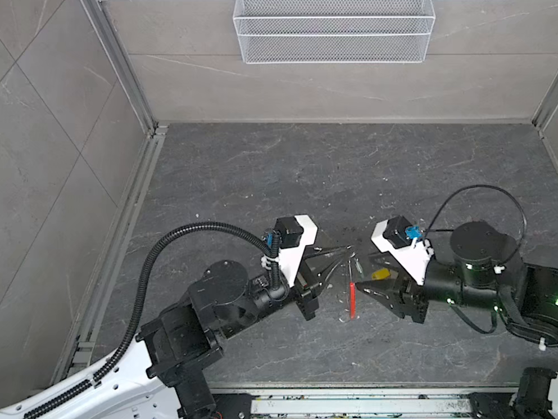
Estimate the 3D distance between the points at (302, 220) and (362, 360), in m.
0.44
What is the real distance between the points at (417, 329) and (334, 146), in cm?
53.4
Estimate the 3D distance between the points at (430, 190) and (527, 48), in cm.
45.2
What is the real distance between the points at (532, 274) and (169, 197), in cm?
86.8
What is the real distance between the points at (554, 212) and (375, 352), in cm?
58.5
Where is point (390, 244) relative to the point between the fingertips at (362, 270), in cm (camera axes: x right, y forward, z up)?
2.8, -9.4, 6.0
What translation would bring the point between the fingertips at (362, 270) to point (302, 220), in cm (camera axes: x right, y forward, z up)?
-8.6, -9.2, 9.1
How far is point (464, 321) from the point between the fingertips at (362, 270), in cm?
15.8
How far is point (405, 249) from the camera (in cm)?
52.0
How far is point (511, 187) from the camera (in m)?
1.09
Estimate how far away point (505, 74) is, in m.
1.14
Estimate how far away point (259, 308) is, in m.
0.54
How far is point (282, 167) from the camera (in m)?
1.13
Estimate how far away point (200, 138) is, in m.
1.20
